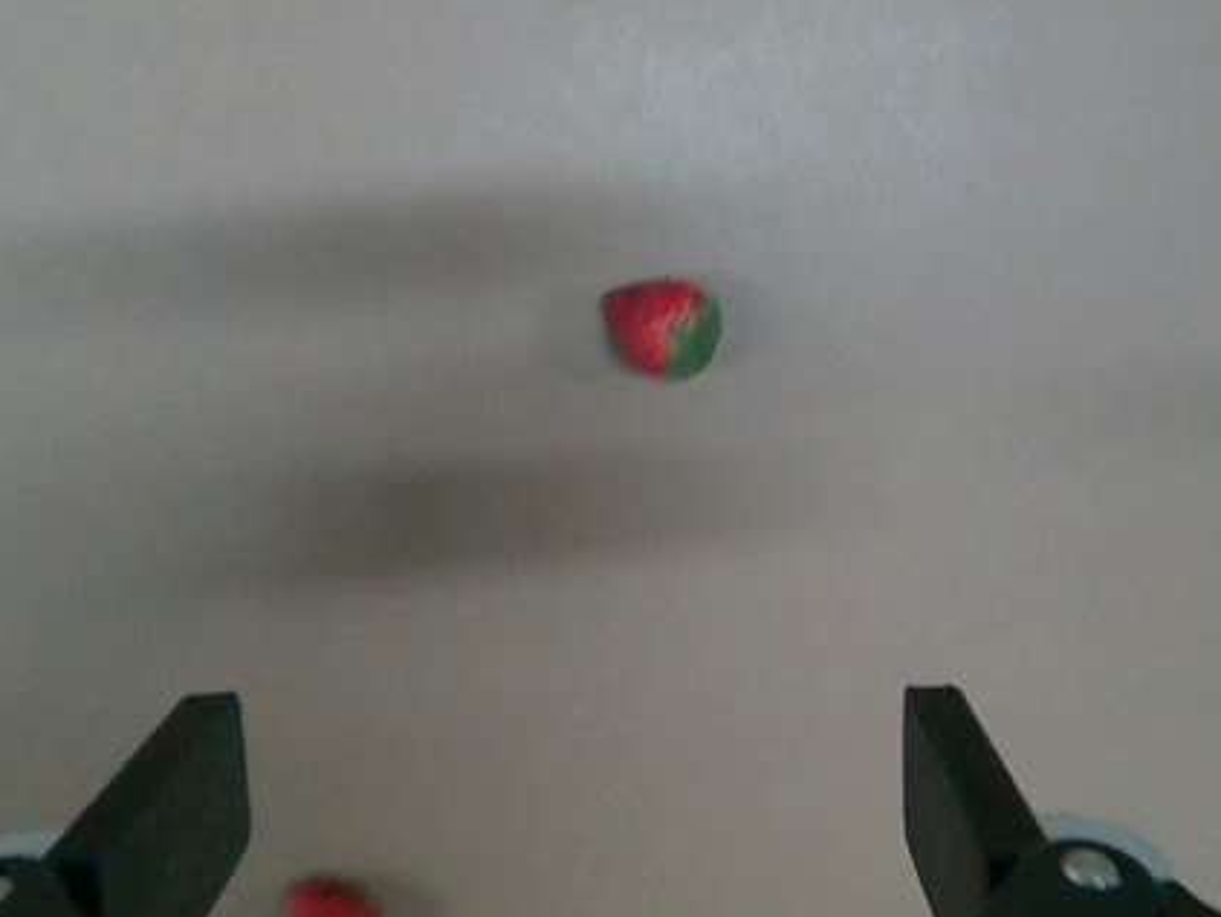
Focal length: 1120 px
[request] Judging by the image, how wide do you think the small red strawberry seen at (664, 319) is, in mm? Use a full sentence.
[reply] The small red strawberry seen at (664, 319) measures 35 mm across.
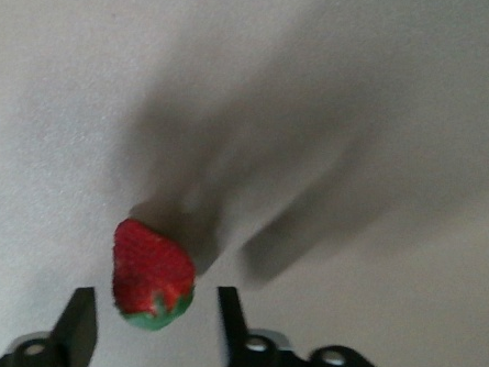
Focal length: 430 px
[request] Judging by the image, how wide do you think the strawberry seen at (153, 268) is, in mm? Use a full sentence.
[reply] The strawberry seen at (153, 268) measures 29 mm across.
